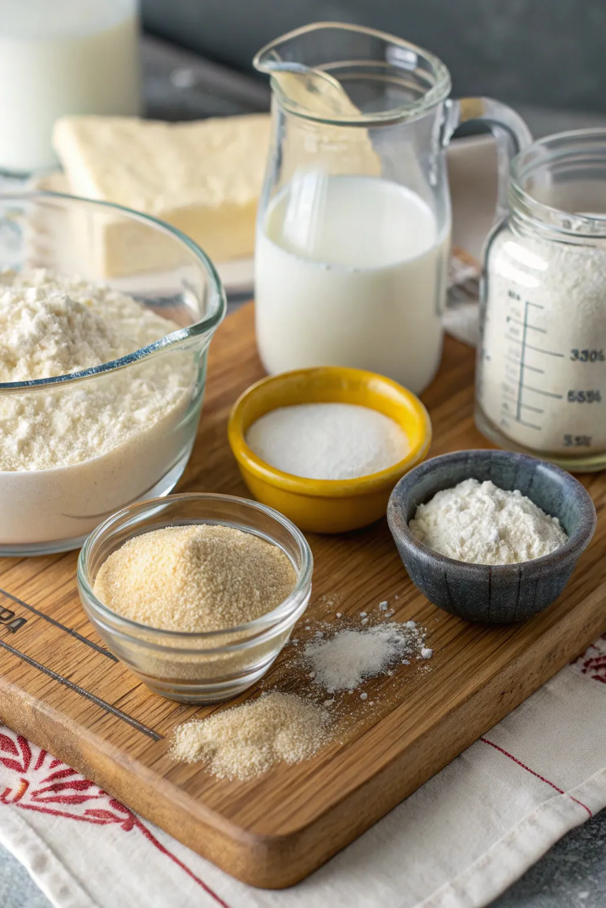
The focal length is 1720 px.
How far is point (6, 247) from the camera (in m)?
0.96
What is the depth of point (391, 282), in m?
0.79
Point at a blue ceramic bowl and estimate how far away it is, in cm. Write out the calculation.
Pixel: (492, 579)
Opposite edges: (392, 536), (590, 536)
Span in the image = 590 - 392 = 198 px
Physical span: about 8.0 cm
Depth = focal length * physical span / span in the image = 1720 * 8.0 / 198 = 69.5 cm
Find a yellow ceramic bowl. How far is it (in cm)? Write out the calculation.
Pixel: (327, 493)
Opposite edges: (238, 462), (431, 428)
Span in the image = sqrt((431 - 238)^2 + (462 - 428)^2) = 196 px
Physical span: about 8.7 cm
Depth = focal length * physical span / span in the image = 1720 * 8.7 / 196 = 76.3 cm
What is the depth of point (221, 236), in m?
1.00
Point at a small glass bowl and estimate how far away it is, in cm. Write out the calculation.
Pixel: (208, 650)
Opposite edges: (152, 499), (235, 696)
Span in the image = sqrt((235 - 152)^2 + (696 - 499)^2) = 214 px
Physical span: about 8.2 cm
Depth = focal length * physical span / span in the image = 1720 * 8.2 / 214 = 65.9 cm
